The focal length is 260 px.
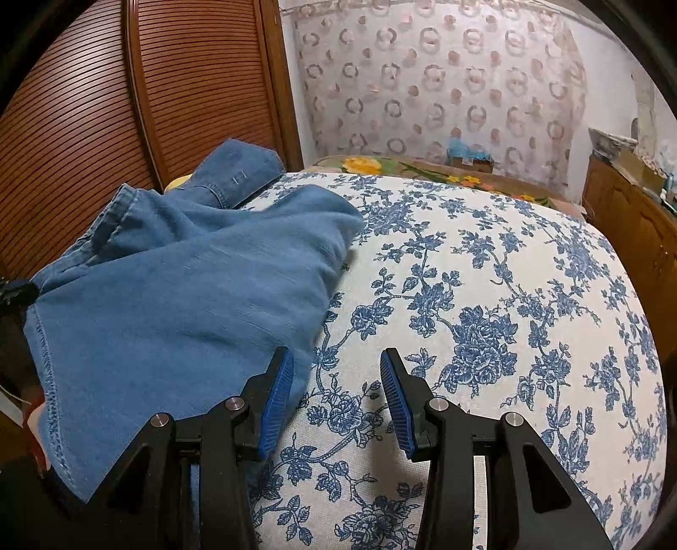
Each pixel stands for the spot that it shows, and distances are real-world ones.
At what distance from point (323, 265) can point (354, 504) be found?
148mm

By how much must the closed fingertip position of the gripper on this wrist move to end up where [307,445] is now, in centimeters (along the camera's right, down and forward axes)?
(-1.5, 4.8, 0.0)

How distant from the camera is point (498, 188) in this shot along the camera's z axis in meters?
0.975

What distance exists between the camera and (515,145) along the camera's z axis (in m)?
1.320

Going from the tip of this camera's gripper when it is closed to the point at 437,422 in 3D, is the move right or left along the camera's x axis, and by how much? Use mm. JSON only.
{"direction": "right", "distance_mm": 32}

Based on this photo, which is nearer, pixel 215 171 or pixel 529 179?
pixel 215 171

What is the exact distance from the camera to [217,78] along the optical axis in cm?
73.7

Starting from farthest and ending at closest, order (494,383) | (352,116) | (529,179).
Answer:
(352,116) → (529,179) → (494,383)

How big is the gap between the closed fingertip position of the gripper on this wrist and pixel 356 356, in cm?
4.0

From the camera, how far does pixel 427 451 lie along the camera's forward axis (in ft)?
0.216

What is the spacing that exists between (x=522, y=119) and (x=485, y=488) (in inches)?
81.35

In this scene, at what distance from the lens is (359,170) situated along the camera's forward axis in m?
1.164

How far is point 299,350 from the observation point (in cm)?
14.8

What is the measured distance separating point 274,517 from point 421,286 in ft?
0.621

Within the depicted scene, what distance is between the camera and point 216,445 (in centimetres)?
5.9

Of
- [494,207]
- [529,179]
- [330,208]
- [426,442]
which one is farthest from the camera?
[529,179]

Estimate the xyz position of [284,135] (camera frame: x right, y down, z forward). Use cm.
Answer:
(-25.3, -81.7, 119.7)

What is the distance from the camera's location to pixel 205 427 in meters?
0.065

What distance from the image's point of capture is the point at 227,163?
0.364 metres

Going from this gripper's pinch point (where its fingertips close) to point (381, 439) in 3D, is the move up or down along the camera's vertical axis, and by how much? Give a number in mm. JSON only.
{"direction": "down", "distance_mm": 44}

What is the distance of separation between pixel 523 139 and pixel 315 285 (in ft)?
6.618

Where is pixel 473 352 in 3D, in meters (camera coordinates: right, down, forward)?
(0.093, 0.039, 0.156)

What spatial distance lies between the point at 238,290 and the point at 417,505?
154 millimetres

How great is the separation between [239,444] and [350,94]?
2.217m

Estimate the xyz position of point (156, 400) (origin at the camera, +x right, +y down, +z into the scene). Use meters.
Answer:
(-0.089, 0.054, 0.105)

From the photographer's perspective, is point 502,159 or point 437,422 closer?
point 437,422

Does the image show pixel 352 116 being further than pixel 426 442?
Yes
